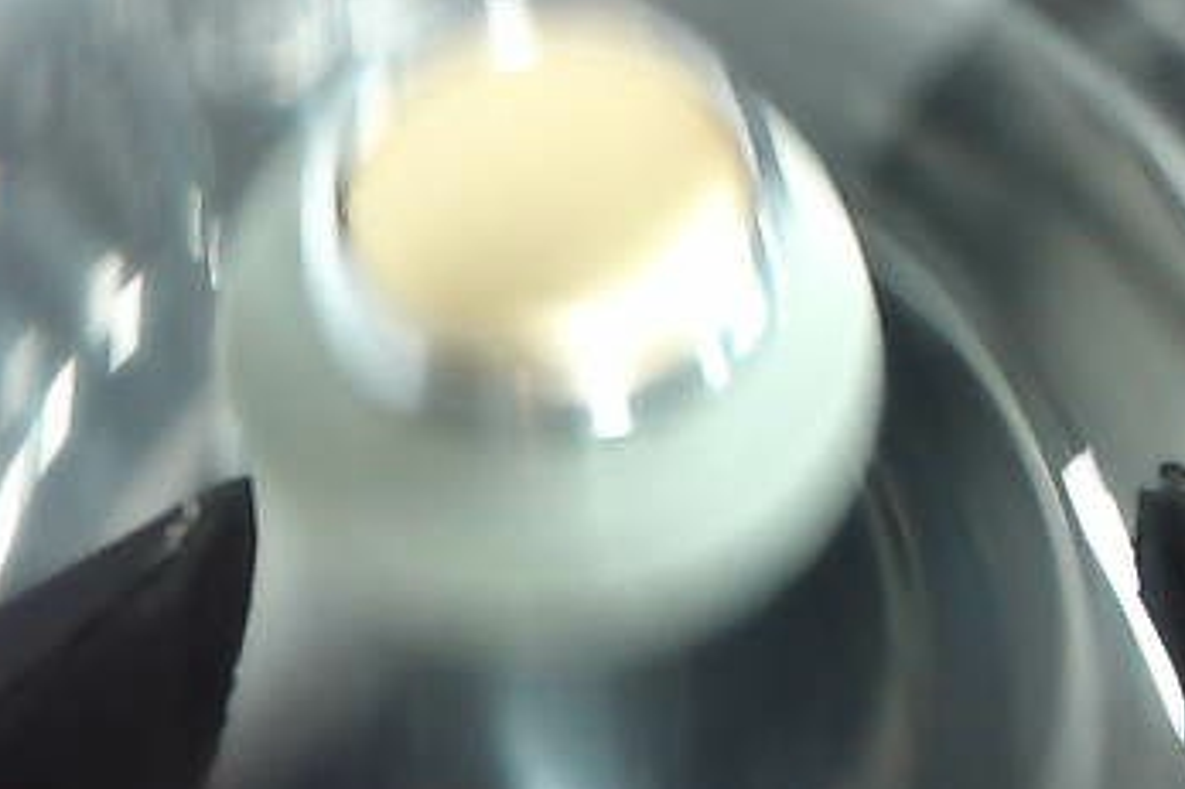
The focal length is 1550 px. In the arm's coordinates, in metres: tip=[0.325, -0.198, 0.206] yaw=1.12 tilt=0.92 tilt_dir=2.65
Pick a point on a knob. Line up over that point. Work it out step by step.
Knob: at (561, 292)
Spot straight below the gripper: (691, 624)
Gap right in the picture ≈ -0.014 m
Gap up in the picture ≈ 0.021 m
Picture right, in the arm's axes = (cos(yaw), sin(yaw)) = (cos(1.12), sin(1.12)) = (0.436, 0.900)
Picture up, in the arm's axes = (-sin(yaw), cos(yaw)) = (-0.900, 0.436)
Move = gap right × picture right + gap up × picture up = -0.014 × (0.436, 0.900) + 0.021 × (-0.900, 0.436) = (-0.025, -0.003) m
New position = tip + move = (0.325, -0.198) + (-0.025, -0.003) = (0.300, -0.201) m
Length of the move = √((-0.025)² + (-0.003)²) = 0.025 m
Lined up to begin with (within 0.02 m)? 0.025 ≥ 0.02, so no
